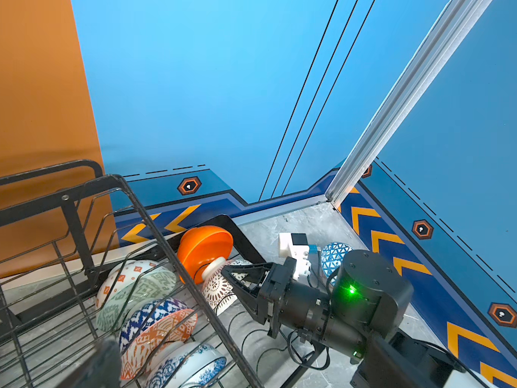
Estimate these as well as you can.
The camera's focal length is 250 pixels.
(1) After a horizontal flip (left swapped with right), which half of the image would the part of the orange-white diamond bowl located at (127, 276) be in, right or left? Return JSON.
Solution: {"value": "right"}
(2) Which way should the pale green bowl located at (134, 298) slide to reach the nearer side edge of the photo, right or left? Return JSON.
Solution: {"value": "left"}
